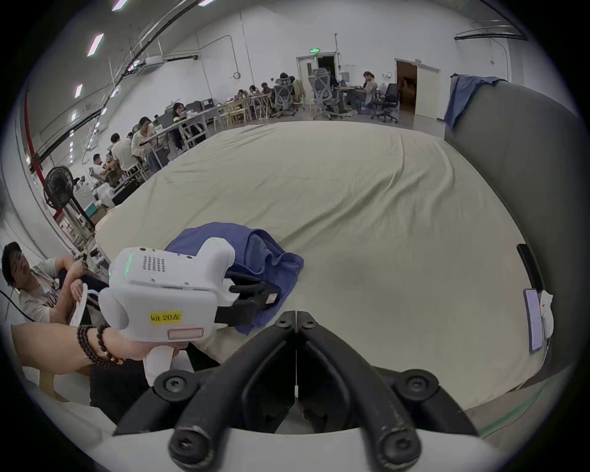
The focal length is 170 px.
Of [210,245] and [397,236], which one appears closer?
[210,245]

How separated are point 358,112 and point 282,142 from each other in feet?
14.500

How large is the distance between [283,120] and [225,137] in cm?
338.6

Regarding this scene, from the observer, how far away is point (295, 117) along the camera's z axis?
12.714 ft

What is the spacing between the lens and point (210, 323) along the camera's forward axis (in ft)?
0.498

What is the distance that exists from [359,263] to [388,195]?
0.780 ft

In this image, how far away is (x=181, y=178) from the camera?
72.5cm

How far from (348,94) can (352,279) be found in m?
5.018

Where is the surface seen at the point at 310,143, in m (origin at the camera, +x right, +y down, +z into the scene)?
(0.073, -0.445, 0.760)

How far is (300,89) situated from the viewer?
4240 mm

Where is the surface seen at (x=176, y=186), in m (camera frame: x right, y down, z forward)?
(-0.548, -0.229, 0.669)

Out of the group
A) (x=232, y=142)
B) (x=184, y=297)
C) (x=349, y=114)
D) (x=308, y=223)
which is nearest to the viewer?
(x=184, y=297)

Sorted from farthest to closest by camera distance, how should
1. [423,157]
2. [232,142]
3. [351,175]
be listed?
[232,142] > [423,157] > [351,175]

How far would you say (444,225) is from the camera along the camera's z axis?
1.066ft

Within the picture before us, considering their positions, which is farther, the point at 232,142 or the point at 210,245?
the point at 232,142

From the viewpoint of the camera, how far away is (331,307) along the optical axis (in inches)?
10.05

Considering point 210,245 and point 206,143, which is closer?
point 210,245

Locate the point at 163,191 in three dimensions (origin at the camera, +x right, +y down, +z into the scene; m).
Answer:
(-0.631, -0.214, 0.671)

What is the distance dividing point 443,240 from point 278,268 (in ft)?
1.187

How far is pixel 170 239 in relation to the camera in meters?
0.423

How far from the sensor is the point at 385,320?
225 millimetres

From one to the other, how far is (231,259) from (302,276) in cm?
15.1

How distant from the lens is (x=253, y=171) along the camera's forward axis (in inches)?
24.17
